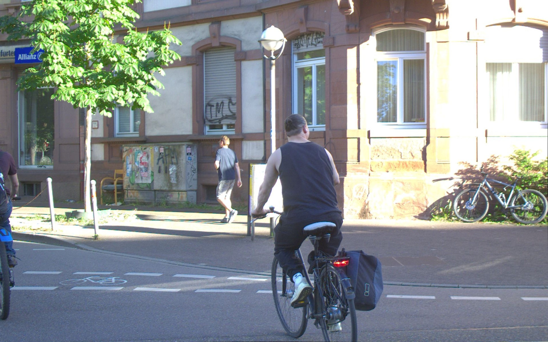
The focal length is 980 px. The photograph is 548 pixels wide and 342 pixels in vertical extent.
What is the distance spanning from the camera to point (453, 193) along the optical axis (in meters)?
18.7

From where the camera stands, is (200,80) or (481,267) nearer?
(481,267)

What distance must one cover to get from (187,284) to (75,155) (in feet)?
49.8

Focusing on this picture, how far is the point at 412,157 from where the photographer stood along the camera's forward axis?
62.4 feet

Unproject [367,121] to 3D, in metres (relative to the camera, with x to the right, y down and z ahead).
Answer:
(1.88, -0.90, 19.26)

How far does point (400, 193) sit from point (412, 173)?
450 millimetres

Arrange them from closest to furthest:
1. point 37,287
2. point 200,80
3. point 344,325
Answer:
1. point 344,325
2. point 37,287
3. point 200,80

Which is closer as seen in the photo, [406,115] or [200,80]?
[406,115]

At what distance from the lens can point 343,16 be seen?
64.5ft

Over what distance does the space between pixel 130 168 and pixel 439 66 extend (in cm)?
964

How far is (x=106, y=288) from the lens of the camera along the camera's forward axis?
37.4ft

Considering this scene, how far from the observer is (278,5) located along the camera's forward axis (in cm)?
2155

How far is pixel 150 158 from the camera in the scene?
2399 centimetres

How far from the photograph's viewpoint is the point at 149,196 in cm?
2408

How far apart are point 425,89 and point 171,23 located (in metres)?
7.55

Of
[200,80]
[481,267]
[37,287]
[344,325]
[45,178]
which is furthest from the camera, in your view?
[45,178]

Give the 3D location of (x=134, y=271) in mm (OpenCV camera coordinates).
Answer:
(-1898, 1428, 13503)

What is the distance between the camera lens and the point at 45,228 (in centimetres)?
1957

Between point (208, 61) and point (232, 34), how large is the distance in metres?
0.98

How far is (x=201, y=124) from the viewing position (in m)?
23.6

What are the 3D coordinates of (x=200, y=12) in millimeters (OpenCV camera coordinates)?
(-1713, -3702, 23459)

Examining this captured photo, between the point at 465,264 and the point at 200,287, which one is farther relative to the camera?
the point at 465,264

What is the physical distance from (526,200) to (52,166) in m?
18.2
